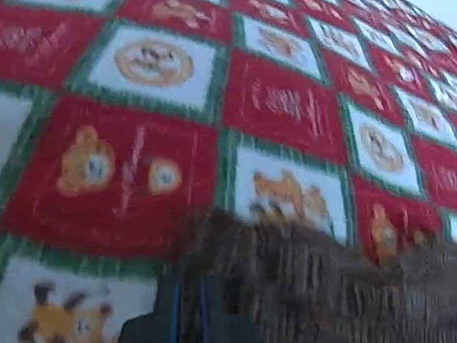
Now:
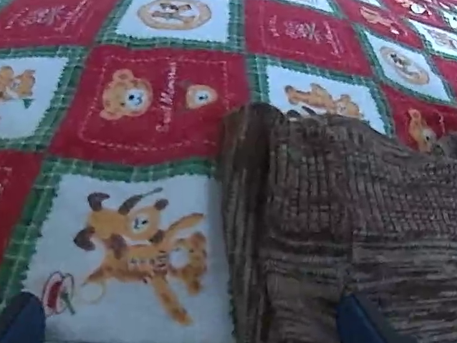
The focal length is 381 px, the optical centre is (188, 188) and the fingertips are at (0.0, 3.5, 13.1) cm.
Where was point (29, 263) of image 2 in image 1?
out of view
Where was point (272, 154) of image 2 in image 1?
[226, 274]
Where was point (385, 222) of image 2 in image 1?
out of view
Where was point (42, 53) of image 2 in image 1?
[7, 91]
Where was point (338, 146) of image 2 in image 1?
[297, 270]
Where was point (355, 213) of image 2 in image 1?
out of view
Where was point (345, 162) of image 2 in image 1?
[300, 291]
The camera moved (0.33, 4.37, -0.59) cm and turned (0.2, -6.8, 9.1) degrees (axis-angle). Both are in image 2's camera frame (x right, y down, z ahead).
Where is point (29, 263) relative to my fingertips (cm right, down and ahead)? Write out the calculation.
Same point in image 1: out of view, so can't triangulate
Depth by eye ~ 12.5 cm
Right of the camera ~ -5.6 cm
Down from the camera ~ 2.6 cm
Offset = (right, down, depth) - fingertips = (-5.6, 2.6, 12.5) - (0.0, 3.5, 13.1) = (-5.6, -0.9, -0.6) cm
Between the fingers? no
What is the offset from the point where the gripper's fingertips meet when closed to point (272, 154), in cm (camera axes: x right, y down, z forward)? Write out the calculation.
Same point in image 1: (226, 274)
Lens distortion: small
Corrected for the turn = (226, 274) rotated by (-0.2, 6.8, -9.1) degrees = (286, 266)
Disparity in y = 266 - 154 = 112 px
Pixels from centre = 266 - 188 = 78 px
Depth = (focal length * move down - pixels from centre * move ahead) / disparity = (381 * 4.37 - 78 * (-0.59)) / 112 = (1664.97 - (-46.02)) / 112 = 1710.99 / 112 = 15.3 cm
Right of the camera = (x - centre x) * depth / focal length = (272 - 188) * 15.3 / 381 = 3.4 cm
Down from the camera = (y - centre y) * depth / focal length = (154 - 188) * 15.3 / 381 = -1.4 cm
Offset = (right, down, depth) - fingertips = (3.4, -1.4, 15.3) - (0.0, 3.5, 13.1) = (3.4, -4.9, 2.2) cm
Between the fingers? no
